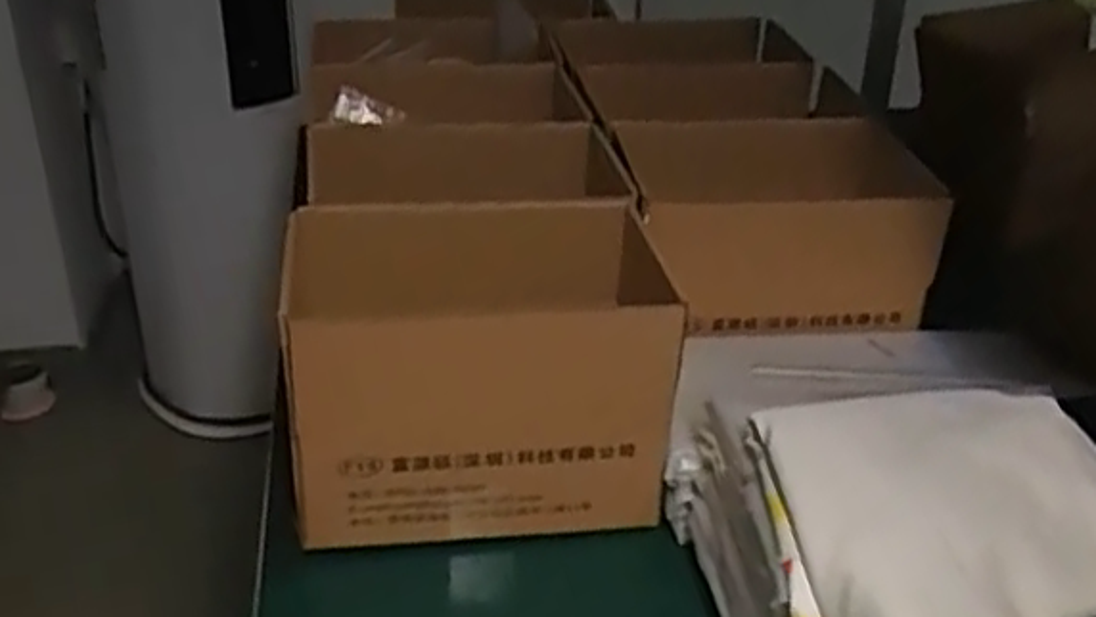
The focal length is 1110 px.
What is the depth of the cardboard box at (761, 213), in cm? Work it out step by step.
Opposite edges: (644, 219), (950, 213)
Physical size ≈ 27.9 cm
Apparent size = √((950 - 644)² + (219 - 213)²) = 306 px
Depth = focal length × physical size / apparent size = 1110 × 27.9 / 306 = 101.2 cm
